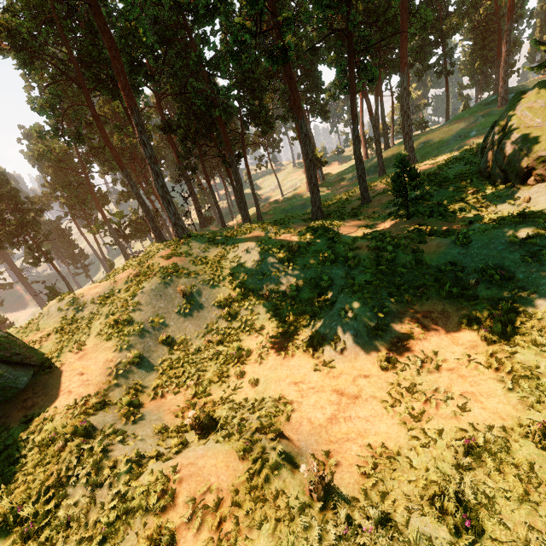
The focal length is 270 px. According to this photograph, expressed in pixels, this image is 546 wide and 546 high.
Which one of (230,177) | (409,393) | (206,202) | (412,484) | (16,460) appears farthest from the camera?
(206,202)

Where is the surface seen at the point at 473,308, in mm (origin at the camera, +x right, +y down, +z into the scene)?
(6240, 1104, 8516)

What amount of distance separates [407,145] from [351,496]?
39.8 m

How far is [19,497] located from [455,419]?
1039 cm

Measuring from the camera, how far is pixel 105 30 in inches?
549

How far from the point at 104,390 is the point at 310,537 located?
868cm

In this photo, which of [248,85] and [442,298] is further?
[248,85]

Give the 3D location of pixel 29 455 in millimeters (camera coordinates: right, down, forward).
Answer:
(-7106, 5314, 7965)

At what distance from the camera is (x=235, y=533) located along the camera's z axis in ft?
16.2

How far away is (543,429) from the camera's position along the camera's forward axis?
4941 mm

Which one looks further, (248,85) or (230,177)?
(230,177)

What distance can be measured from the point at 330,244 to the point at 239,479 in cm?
1082

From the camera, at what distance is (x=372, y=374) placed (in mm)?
7816

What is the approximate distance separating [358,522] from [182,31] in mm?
34178

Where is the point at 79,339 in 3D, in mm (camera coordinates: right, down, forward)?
(-8914, 3089, 12594)

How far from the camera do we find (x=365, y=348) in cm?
858

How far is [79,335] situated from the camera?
12922 mm

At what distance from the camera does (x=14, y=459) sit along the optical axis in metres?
8.02

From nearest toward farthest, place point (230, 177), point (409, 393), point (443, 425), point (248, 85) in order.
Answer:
1. point (443, 425)
2. point (409, 393)
3. point (248, 85)
4. point (230, 177)

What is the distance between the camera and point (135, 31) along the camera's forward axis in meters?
19.6

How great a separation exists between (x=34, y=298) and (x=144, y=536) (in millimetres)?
84726

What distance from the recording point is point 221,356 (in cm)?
1117
